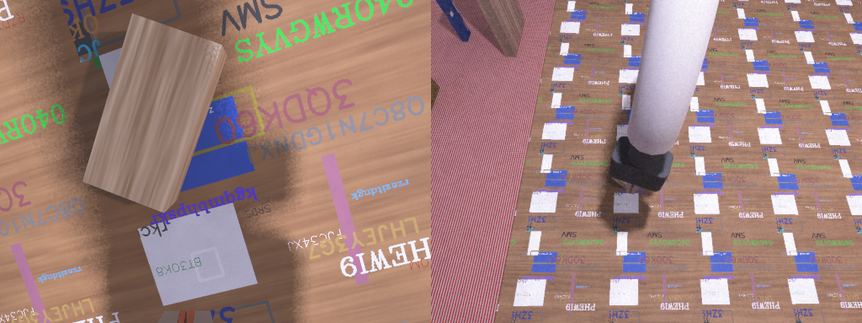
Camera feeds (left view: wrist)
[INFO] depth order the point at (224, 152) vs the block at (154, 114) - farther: The point at (224, 152)
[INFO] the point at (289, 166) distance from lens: 19.2 cm
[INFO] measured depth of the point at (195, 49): 16.2 cm
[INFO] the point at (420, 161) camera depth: 18.4 cm
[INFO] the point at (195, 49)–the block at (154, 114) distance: 3.3 cm
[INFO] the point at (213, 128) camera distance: 19.4 cm
